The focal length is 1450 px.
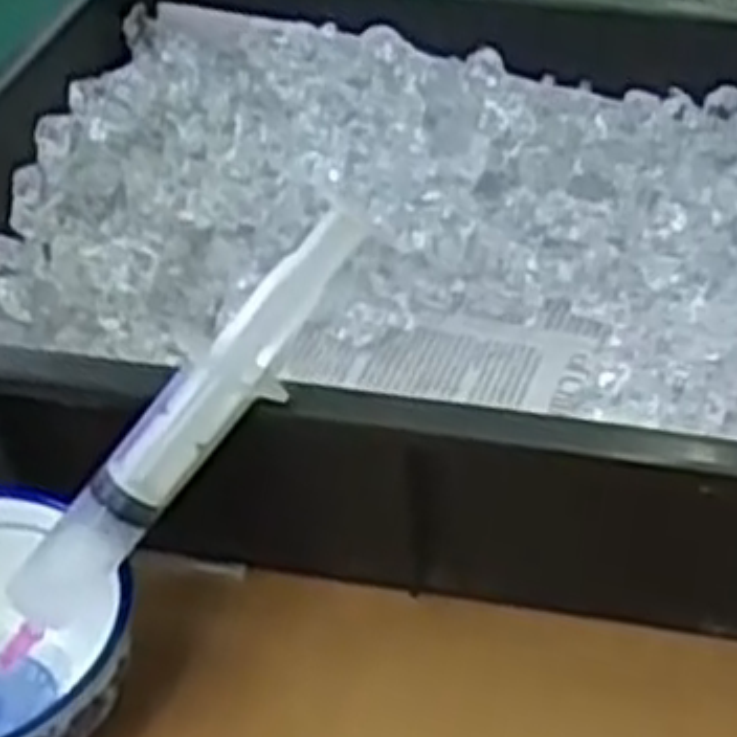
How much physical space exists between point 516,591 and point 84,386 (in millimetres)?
149

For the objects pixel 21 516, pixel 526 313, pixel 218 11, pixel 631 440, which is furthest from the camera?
pixel 218 11

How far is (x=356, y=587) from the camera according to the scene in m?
0.489

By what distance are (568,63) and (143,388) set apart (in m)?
0.274

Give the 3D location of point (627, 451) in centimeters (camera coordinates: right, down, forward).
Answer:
(7.2, 2.3, 40.0)

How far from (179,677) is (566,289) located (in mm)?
225

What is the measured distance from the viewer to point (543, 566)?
451 mm

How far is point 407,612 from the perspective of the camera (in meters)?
0.481

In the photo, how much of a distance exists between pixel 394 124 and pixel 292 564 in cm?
22.0

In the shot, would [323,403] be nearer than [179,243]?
Yes

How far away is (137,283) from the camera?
585mm

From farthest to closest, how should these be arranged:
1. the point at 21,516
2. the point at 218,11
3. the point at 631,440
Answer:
the point at 218,11 → the point at 21,516 → the point at 631,440

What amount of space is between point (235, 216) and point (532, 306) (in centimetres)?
12.9

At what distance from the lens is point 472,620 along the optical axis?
476 millimetres

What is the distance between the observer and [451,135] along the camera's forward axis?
2.045ft

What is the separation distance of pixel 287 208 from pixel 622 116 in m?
0.147

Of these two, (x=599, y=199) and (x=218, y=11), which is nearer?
(x=599, y=199)

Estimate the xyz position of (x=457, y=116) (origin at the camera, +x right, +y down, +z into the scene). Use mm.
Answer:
(39, -109, 628)

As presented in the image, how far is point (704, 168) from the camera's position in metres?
0.594

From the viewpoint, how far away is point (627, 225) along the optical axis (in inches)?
23.30

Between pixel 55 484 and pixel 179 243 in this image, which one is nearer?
pixel 55 484

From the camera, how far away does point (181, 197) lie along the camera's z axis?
608 millimetres

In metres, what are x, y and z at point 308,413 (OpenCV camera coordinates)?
(-0.017, 0.013, 0.424)
